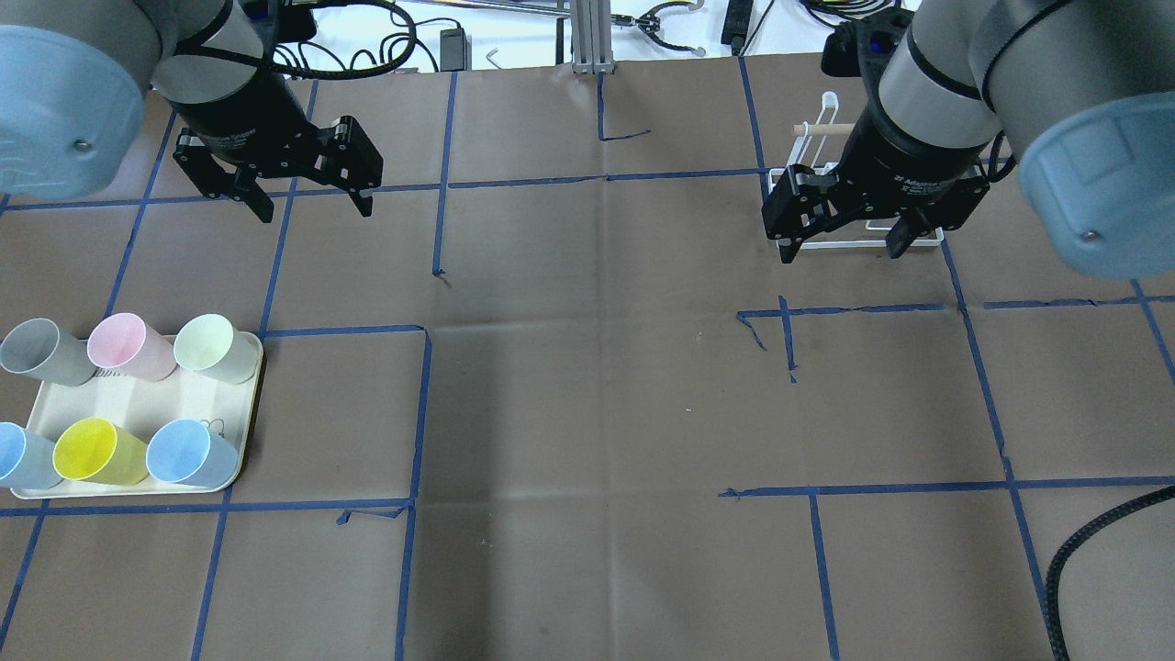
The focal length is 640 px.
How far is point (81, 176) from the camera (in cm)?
29.5
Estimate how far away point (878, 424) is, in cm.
80.2
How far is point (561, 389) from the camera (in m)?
0.844
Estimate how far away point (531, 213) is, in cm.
96.2
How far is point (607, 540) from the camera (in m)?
0.767
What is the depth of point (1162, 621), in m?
0.699
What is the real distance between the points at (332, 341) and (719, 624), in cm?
62.0
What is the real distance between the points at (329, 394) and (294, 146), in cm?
45.1
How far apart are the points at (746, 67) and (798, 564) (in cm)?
76.8
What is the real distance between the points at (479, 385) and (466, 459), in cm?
10.1
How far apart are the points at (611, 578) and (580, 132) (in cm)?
66.9
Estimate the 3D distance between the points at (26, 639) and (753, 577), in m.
0.853
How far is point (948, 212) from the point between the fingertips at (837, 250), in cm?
8.6
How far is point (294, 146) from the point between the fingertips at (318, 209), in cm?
10.1
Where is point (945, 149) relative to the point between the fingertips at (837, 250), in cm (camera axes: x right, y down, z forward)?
-0.1, -3.8, -16.7
